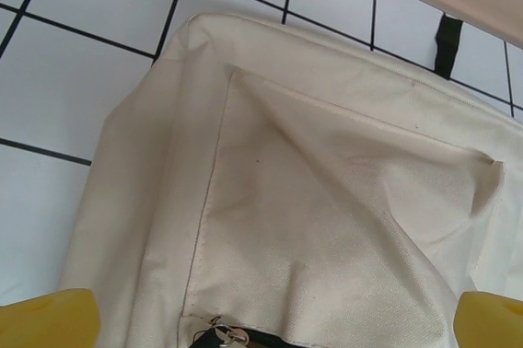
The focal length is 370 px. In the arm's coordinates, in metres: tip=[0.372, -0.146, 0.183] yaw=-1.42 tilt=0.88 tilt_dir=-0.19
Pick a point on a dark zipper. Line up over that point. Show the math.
Dark zipper: at (210, 341)
Going straight down, the gripper lands at: (200, 307)
Offset right in the picture: about 0.003 m
Offset up in the picture: about -0.015 m
Picture right, in the arm's axes = (cos(yaw), sin(yaw)) = (cos(-1.42), sin(-1.42)) = (0.150, -0.989)
Picture up, in the arm's axes = (-sin(yaw), cos(yaw)) = (0.989, 0.150)
Move = offset right * picture right + offset up * picture up = 0.003 * (0.150, -0.989) + (-0.015) * (0.989, 0.150) = (-0.014, -0.005) m
Target = tip + move = (0.372, -0.146) + (-0.014, -0.005) = (0.358, -0.151) m
Length of the move = sqrt((-0.014)^2 + (-0.005)^2) = 0.015 m
Lined up before moving (within 0.02 m)? 0.015 < 0.02, so yes
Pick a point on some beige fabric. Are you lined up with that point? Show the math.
Beige fabric: at (294, 184)
Going straight down, the gripper lands at: (200, 307)
Offset right in the picture: about 0.047 m
Offset up in the picture: about 0.067 m
Picture right, in the arm's axes = (cos(yaw), sin(yaw)) = (cos(-1.42), sin(-1.42)) = (0.150, -0.989)
Picture up, in the arm's axes = (-sin(yaw), cos(yaw)) = (0.989, 0.150)
Move = offset right * picture right + offset up * picture up = 0.047 * (0.150, -0.989) + 0.067 * (0.989, 0.150) = (0.073, -0.036) m
Target = tip + move = (0.372, -0.146) + (0.073, -0.036) = (0.445, -0.182) m
Length of the move = sqrt(0.073^2 + (-0.036)^2) = 0.081 m
Lined up (within 0.02 m)? 0.081 >= 0.02, so no
